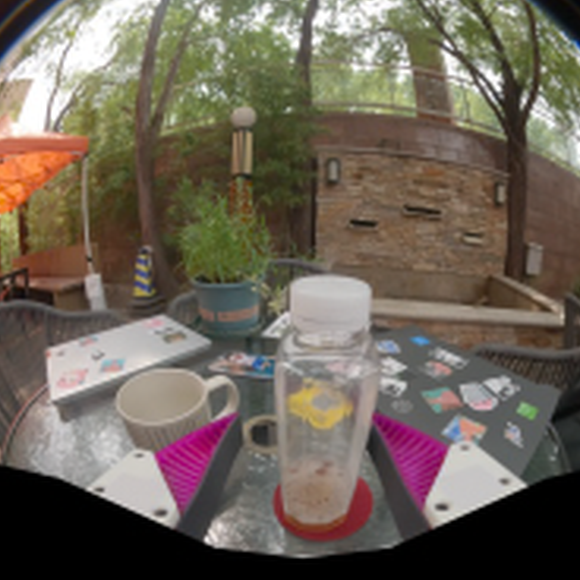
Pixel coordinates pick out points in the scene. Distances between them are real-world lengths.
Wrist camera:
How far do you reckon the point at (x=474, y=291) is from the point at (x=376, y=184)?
Roughly 6.0 ft.

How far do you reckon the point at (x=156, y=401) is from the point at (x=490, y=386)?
Roughly 1.4 ft.

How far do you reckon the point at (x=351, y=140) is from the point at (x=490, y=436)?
Roughly 11.3 ft.

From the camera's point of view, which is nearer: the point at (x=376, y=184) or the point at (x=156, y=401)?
The point at (x=156, y=401).

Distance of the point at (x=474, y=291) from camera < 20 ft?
Yep.

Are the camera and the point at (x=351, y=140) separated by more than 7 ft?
Yep.

